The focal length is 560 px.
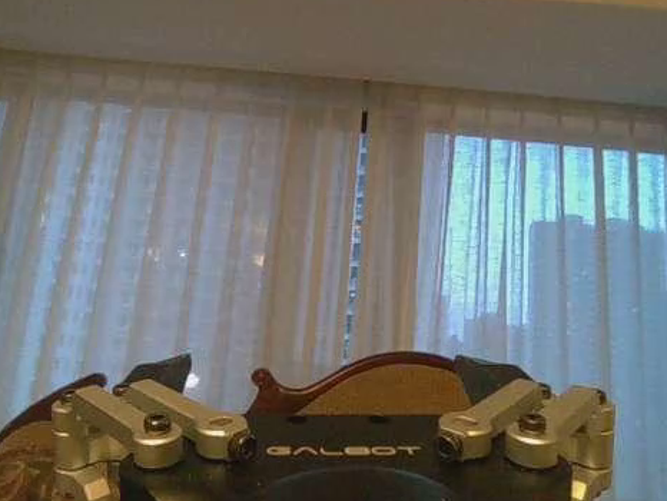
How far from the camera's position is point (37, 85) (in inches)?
105.51

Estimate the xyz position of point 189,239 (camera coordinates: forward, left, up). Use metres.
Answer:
(2.560, 0.667, 0.050)

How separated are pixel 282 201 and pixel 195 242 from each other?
44.9 cm

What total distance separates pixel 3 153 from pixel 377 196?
1.823 metres

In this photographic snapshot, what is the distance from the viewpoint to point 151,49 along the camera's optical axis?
2395 millimetres

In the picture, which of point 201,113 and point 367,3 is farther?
point 201,113

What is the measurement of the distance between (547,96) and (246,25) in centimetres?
135.2

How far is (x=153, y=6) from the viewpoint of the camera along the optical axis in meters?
2.066

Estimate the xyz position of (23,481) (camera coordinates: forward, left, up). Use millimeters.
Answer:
(1464, 837, -626)

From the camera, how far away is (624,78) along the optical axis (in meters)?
2.313

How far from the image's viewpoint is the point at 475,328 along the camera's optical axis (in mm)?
2551

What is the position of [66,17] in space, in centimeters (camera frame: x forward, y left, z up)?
(219.4, 109.3, 95.5)

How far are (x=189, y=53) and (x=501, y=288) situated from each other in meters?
1.748

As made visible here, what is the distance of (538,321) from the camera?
2.561 meters

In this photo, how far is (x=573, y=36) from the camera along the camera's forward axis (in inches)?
81.01

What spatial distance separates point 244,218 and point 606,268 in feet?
5.471

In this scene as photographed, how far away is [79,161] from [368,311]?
1.552 metres

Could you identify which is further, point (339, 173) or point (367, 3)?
point (339, 173)

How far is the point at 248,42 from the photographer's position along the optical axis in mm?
2277

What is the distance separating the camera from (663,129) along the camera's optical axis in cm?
276.6
